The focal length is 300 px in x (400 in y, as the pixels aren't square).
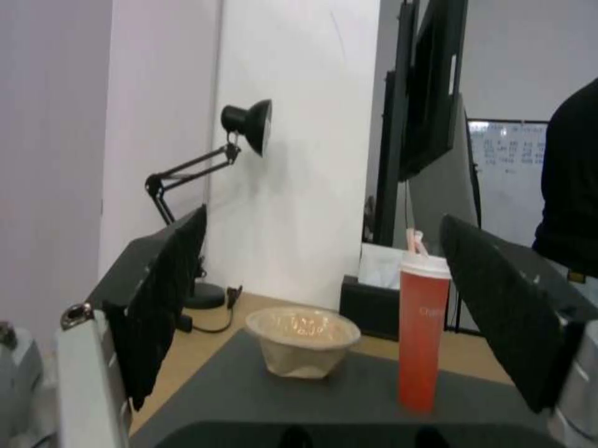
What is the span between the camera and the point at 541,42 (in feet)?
8.55

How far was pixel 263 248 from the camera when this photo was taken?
1021 millimetres

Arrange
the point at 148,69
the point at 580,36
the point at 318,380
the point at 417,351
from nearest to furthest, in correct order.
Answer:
the point at 417,351, the point at 318,380, the point at 148,69, the point at 580,36

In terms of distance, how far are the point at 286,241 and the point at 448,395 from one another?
0.59 metres

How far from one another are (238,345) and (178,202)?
55.5 centimetres

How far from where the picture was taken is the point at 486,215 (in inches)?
103.37

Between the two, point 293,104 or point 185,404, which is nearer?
point 185,404

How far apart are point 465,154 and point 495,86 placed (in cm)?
138.4

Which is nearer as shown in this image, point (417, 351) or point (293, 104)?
point (417, 351)

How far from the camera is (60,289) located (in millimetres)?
970

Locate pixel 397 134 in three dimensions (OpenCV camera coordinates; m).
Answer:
(0.343, -0.238, 1.049)

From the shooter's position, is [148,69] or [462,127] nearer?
[148,69]

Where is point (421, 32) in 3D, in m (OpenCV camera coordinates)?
(0.439, -0.518, 1.073)

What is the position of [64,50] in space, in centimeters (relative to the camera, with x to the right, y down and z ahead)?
(-72.2, -40.8, 92.9)

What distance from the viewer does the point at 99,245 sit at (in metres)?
1.11

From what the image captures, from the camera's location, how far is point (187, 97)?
1043 millimetres

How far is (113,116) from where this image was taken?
1100 mm

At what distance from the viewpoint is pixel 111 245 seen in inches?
43.53

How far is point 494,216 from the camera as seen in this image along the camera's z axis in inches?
102.57

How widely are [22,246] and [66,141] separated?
0.27 m

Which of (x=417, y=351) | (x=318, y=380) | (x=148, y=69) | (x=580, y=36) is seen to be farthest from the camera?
(x=580, y=36)

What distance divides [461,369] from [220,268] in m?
0.75

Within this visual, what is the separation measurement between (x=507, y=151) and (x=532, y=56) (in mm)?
679
